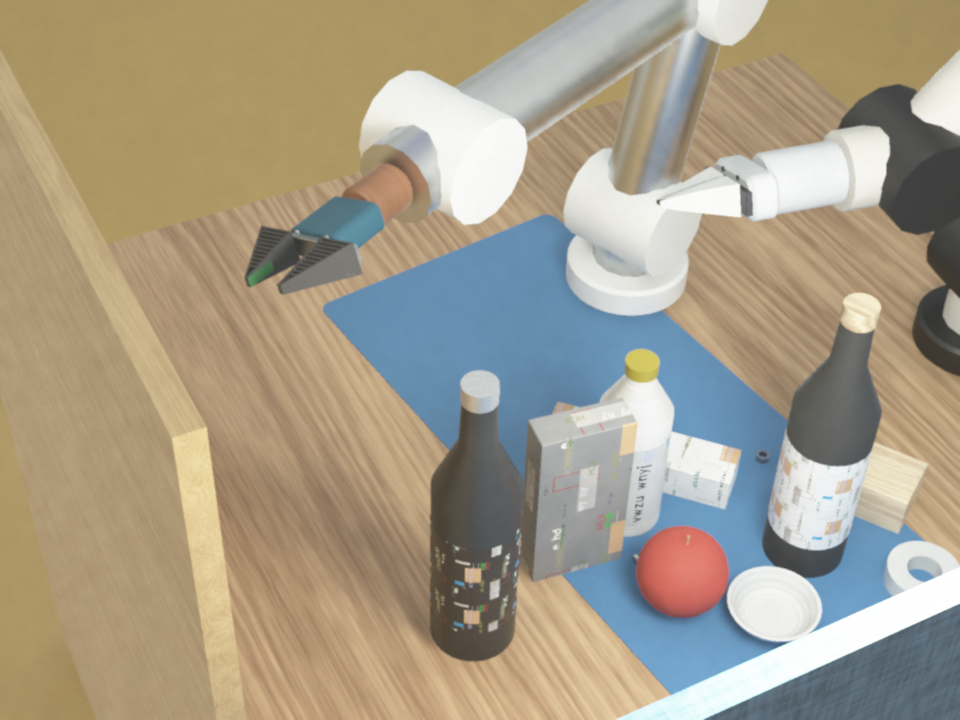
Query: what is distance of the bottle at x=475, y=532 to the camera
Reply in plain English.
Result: The bottle at x=475, y=532 is at a depth of 127 cm.
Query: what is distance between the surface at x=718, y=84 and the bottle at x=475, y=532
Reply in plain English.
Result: The surface at x=718, y=84 and the bottle at x=475, y=532 sit about 99 cm from each other.
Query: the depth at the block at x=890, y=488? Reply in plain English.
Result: The block at x=890, y=488 sits 149 cm from the camera.
